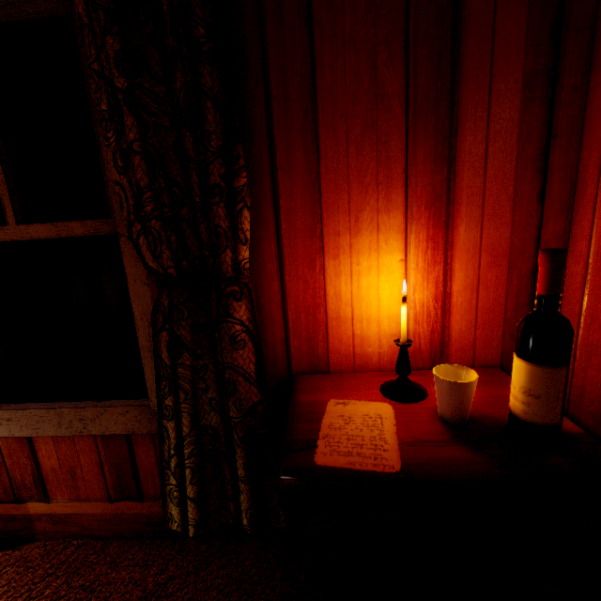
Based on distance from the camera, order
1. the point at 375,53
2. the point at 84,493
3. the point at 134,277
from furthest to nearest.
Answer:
the point at 84,493 > the point at 134,277 > the point at 375,53

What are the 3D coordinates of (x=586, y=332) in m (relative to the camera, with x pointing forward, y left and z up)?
(1.00, -0.96, -0.11)

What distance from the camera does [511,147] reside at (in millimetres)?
1000

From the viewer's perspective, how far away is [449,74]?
3.16ft

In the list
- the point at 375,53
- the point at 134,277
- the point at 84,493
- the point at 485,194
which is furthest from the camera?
the point at 84,493

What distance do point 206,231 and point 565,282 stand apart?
1.27 metres

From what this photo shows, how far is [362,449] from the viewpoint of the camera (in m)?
0.76

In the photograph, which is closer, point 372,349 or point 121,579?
point 372,349

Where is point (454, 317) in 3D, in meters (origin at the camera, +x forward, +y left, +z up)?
(1.13, -0.58, -0.07)

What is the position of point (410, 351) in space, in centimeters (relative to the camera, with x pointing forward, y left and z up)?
(117, -43, -20)

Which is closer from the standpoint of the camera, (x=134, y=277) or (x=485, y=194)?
(x=485, y=194)

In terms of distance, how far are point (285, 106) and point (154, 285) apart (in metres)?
0.79

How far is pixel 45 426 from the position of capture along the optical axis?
1.28 meters

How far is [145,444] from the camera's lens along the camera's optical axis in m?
1.32

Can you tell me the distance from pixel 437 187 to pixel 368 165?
0.82 feet

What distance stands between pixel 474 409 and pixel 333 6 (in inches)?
51.7

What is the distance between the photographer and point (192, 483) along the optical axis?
114 cm

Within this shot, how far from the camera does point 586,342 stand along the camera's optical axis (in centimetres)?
101

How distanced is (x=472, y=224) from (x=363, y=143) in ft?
1.56

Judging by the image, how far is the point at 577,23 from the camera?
3.01ft

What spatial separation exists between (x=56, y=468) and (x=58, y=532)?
0.37 m

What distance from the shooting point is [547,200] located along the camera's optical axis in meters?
1.03

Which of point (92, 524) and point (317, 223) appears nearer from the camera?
point (317, 223)
